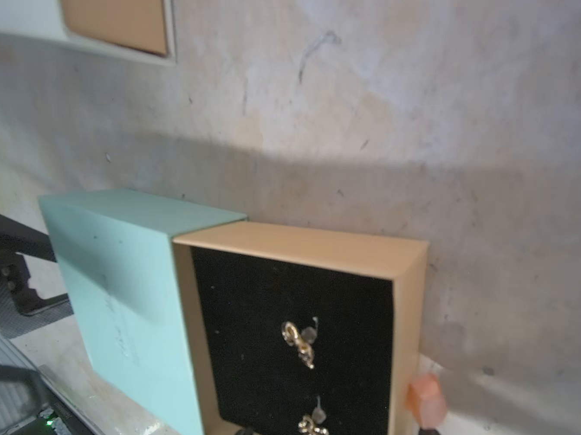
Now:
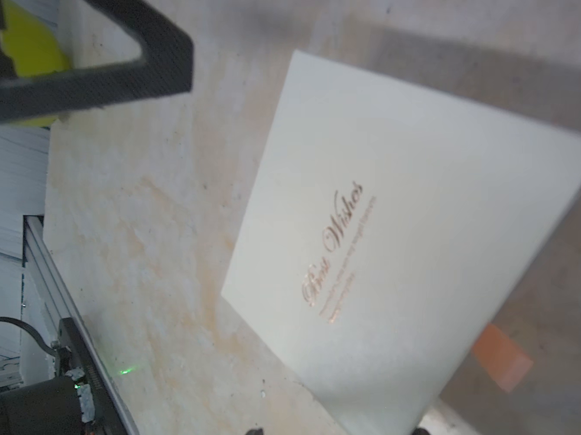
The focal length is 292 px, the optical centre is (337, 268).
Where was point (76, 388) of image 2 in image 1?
[49, 424]
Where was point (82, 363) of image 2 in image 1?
[52, 404]
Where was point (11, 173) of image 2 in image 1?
out of view
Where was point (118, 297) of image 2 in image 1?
[51, 341]
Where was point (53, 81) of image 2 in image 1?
moved
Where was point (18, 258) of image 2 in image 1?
out of view
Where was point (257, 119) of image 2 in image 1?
[55, 168]
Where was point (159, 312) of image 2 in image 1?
[78, 342]
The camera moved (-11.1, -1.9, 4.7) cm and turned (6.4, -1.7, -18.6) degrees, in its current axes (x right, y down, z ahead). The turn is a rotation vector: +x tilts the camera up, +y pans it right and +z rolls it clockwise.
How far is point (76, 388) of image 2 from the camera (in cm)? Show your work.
In image 1: (49, 424)
Lens distortion: small, but non-square pixels can throw off triangulation
Depth ≈ 30.5 cm
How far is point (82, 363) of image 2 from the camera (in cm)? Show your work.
In image 1: (52, 404)
Lens distortion: small, but non-square pixels can throw off triangulation
Depth ≈ 32.5 cm
